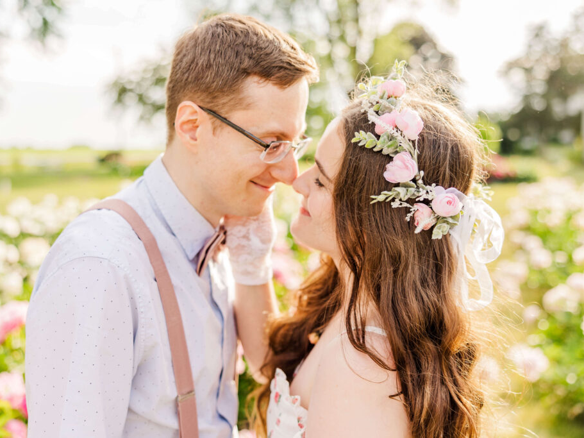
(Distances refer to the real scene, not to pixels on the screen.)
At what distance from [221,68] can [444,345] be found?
1.38m

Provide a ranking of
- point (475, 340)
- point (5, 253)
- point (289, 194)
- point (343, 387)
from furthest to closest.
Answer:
point (289, 194) → point (5, 253) → point (475, 340) → point (343, 387)

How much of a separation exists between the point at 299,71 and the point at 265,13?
56.9 feet

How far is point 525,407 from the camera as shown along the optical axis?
161 inches

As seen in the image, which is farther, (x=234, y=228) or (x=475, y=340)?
(x=234, y=228)

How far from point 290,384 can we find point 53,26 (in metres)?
5.69

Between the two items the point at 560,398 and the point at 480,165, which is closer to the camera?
the point at 480,165

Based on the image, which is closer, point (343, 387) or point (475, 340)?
point (343, 387)

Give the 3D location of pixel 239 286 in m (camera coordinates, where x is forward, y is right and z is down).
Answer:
(2.35, -0.25, 0.32)

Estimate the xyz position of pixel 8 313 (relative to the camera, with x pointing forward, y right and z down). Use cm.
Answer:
(266, -154, 51)

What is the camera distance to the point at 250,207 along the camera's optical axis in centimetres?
219

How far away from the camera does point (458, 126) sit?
181 centimetres

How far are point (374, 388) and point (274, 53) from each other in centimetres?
133

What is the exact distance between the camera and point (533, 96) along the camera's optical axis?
3871 centimetres

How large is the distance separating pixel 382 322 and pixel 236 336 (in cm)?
92

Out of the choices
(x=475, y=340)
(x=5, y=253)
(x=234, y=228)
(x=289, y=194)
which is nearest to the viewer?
(x=475, y=340)

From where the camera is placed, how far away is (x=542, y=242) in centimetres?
734

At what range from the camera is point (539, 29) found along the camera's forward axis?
38089mm

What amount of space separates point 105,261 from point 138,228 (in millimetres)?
233

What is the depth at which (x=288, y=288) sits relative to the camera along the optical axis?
3397 mm

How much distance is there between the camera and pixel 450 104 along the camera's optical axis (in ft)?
6.58

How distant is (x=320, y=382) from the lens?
160 cm

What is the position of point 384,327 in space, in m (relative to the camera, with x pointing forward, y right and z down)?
(1.68, 0.32, 0.37)
